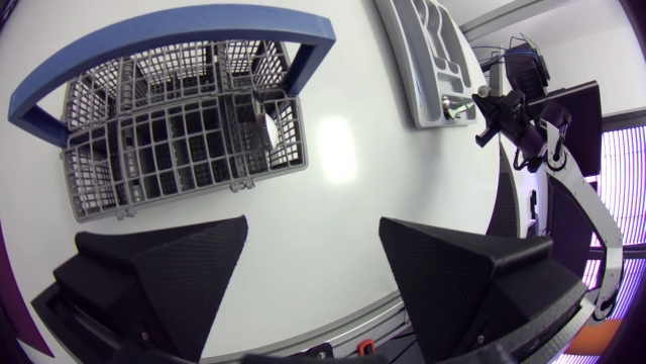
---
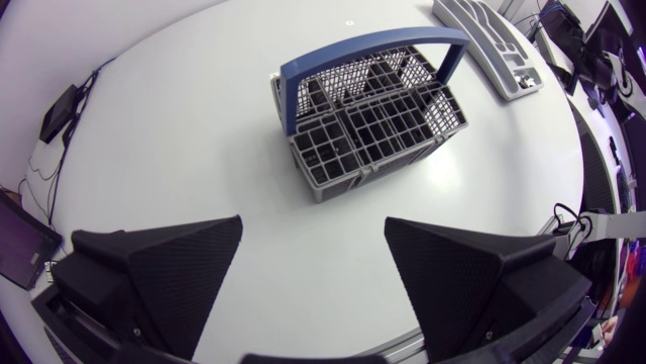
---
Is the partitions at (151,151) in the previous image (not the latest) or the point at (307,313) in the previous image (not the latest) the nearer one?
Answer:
partitions at (151,151) in the previous image (not the latest)
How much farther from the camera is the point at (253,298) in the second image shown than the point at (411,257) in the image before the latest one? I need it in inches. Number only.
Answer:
8.5
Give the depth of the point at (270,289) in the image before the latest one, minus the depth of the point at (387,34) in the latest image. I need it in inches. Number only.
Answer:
5.0
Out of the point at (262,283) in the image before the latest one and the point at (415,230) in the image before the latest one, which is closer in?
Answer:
point at (415,230) in the image before the latest one
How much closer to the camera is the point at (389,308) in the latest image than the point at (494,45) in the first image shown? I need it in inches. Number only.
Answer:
24.7
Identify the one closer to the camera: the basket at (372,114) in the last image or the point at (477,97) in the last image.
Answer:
basket at (372,114) in the last image
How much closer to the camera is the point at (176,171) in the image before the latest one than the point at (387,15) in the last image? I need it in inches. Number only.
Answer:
12.8
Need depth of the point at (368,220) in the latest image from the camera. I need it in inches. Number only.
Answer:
12.9
